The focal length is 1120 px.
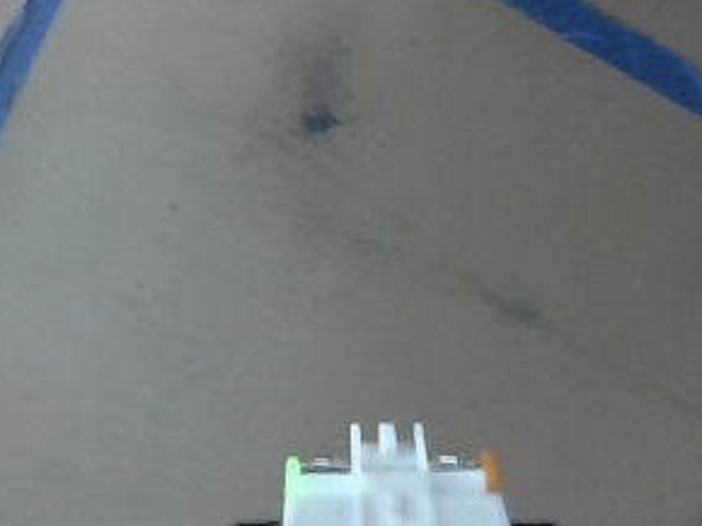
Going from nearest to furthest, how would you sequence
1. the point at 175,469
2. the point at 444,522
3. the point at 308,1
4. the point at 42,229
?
the point at 444,522 < the point at 308,1 < the point at 42,229 < the point at 175,469

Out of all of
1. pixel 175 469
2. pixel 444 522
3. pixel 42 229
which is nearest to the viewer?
pixel 444 522

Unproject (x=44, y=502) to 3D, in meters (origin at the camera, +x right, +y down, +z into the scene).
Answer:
(-0.096, 0.075, 0.356)

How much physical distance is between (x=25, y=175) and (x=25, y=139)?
0.036 ft

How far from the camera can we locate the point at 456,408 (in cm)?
34.2

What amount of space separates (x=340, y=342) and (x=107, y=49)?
0.109 metres

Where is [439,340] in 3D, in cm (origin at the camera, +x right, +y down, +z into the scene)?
(2.6, 2.3, 33.5)

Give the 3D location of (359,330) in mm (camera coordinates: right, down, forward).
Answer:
(2, 20, 335)

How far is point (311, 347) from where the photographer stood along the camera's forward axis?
0.337 metres

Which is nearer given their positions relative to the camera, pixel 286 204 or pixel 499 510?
pixel 499 510

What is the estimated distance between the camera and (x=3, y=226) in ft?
1.070

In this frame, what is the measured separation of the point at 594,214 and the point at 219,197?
108mm

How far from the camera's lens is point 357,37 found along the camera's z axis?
1.006 feet

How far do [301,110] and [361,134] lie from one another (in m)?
0.018

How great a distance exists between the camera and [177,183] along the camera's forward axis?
0.321 metres

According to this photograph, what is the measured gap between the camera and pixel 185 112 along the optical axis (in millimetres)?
314

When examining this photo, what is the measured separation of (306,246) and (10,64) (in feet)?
0.324

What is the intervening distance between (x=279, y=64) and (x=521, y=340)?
0.108 metres

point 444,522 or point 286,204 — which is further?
point 286,204

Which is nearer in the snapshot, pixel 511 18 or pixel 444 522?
pixel 444 522

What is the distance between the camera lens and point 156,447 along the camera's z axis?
34.9cm

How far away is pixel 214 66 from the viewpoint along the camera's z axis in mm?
310

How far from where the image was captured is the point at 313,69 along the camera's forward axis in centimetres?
31.0
